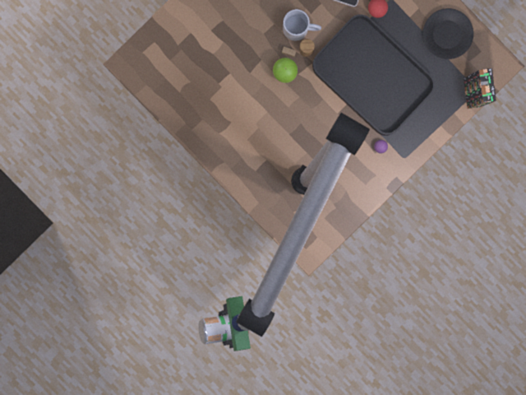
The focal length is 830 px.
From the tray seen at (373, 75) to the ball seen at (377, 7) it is 0.19 m.
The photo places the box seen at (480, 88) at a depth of 2.26 m.
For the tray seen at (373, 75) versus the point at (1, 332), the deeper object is the point at (1, 332).
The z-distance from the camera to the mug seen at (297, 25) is 2.42 m.
